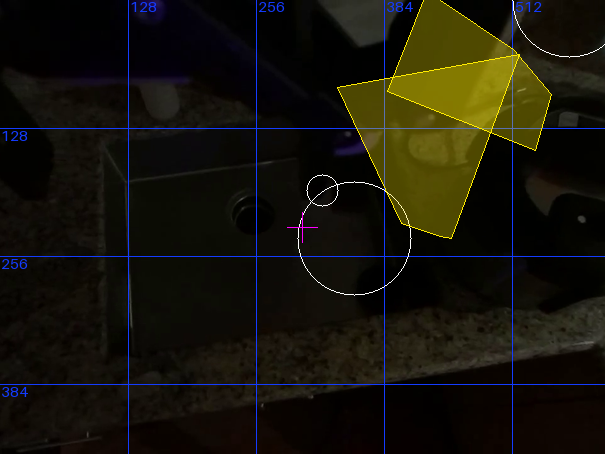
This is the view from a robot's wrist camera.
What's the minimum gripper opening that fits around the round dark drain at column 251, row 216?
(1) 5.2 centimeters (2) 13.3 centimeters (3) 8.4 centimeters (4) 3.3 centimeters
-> (3)
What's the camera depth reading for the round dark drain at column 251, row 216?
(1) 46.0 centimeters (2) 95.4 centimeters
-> (2)
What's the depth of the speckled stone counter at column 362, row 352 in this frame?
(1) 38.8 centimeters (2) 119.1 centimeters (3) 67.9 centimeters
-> (3)
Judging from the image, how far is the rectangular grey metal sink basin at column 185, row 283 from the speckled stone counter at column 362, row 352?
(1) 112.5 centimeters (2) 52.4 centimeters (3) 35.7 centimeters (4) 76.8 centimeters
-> (3)
